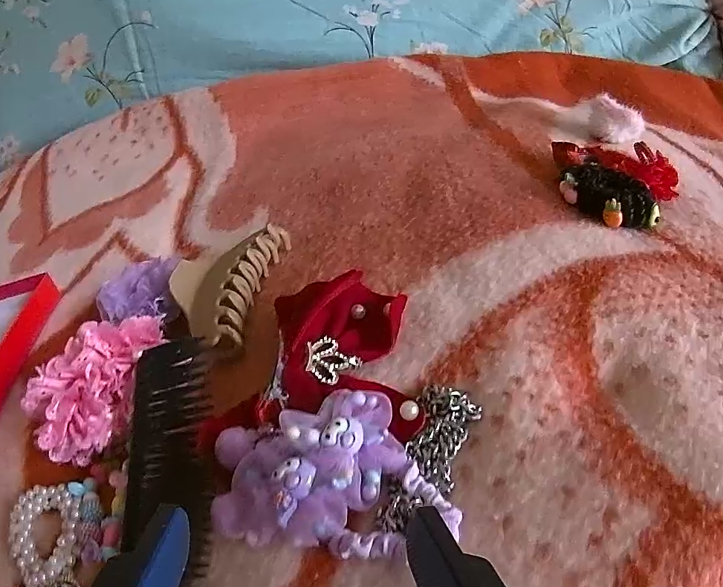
<question>Report the depth value at the spot at (568,365).</question>
<answer>19.4 centimetres</answer>
<question>What is the distance between the spot at (374,93) and the spot at (568,365), measured point to point?</question>
<answer>37.5 centimetres</answer>
<question>Estimate the distance between the camera and the spot at (578,459).</question>
<answer>15.1 centimetres</answer>
